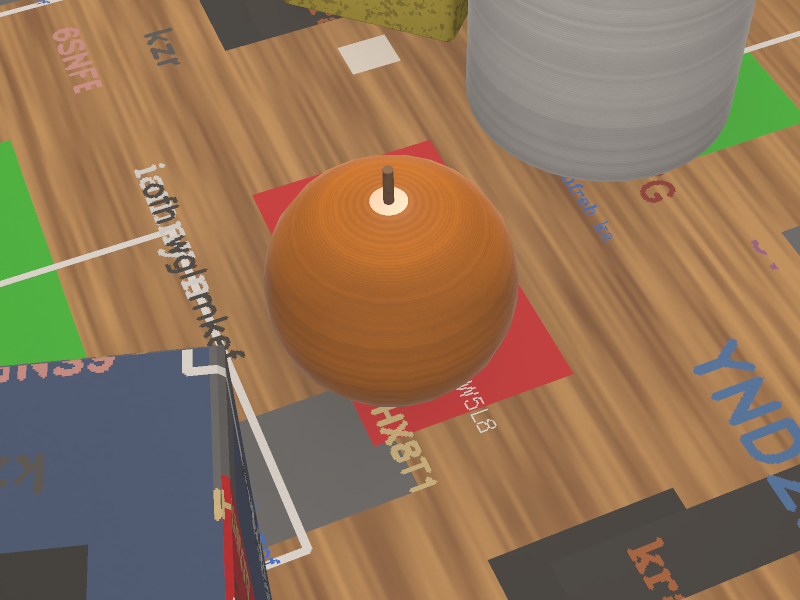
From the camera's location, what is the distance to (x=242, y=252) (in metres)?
0.383

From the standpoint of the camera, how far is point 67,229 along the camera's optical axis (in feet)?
1.277

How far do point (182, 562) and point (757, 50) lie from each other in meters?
0.339

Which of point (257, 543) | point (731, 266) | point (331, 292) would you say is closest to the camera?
point (257, 543)

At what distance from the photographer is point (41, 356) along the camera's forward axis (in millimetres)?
362

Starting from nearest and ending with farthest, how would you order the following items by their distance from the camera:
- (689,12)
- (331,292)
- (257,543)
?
(257,543), (331,292), (689,12)

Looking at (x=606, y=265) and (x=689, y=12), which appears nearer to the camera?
(x=689, y=12)

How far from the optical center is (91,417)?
0.146 meters

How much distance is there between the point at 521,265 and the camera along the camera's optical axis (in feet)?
1.243

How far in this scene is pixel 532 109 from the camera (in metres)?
0.386

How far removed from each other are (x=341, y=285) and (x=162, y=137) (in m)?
0.122

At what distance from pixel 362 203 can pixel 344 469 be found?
0.218 feet

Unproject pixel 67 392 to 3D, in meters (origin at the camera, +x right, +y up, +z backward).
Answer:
(-0.035, -0.010, -0.148)

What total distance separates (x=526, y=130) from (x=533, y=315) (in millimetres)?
57

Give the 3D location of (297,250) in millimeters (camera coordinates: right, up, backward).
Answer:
(-23, 11, -319)

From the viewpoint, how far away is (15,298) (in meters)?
0.374

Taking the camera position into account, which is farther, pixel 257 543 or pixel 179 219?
pixel 179 219

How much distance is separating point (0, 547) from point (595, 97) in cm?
26.5

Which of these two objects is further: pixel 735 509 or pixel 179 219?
pixel 179 219

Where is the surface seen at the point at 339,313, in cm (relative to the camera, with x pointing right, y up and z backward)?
(-1.3, -0.3, -31.3)

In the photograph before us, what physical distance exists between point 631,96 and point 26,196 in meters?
0.170

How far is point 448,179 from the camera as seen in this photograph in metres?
0.327

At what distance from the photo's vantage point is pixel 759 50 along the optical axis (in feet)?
1.414
